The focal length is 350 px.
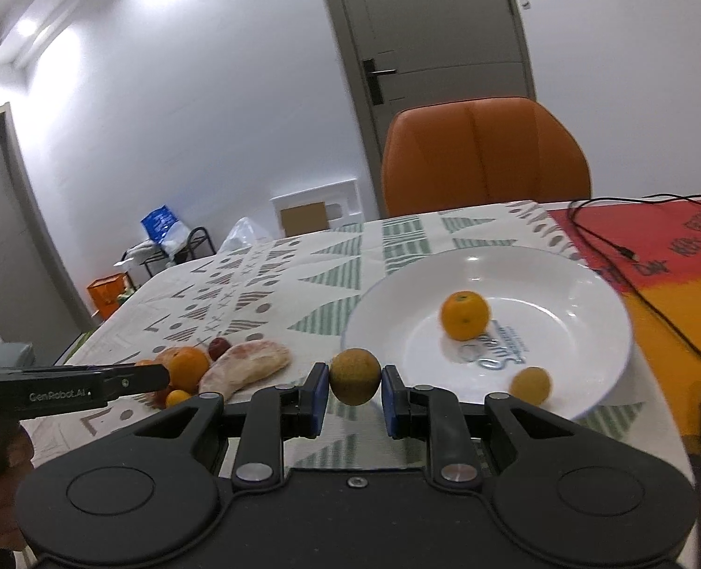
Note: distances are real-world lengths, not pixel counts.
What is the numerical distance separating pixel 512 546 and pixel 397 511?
0.77 inches

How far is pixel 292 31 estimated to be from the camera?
1338 mm

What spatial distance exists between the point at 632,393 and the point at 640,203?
1.371ft

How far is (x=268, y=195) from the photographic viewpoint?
178.8 centimetres

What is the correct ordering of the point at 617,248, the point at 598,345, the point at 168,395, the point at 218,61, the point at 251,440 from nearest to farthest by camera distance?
1. the point at 251,440
2. the point at 598,345
3. the point at 168,395
4. the point at 617,248
5. the point at 218,61

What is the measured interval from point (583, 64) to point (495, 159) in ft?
2.61

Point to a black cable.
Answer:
[600, 241]

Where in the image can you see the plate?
(595, 302)

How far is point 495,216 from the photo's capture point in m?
0.45

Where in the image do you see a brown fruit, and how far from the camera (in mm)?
(355, 376), 130 mm

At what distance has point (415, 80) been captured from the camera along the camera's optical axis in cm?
140.4

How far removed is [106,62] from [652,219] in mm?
2542

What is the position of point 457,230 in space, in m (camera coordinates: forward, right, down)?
(0.441, 0.140, -0.072)

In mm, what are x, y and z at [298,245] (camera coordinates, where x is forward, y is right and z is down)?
(529, -80, -61)

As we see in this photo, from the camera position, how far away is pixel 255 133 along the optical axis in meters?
1.62

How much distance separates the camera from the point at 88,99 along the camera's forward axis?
1527 millimetres

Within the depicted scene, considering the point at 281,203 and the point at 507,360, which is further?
the point at 281,203

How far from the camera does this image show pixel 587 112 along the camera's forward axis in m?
1.01

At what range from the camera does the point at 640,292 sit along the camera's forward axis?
24.6cm
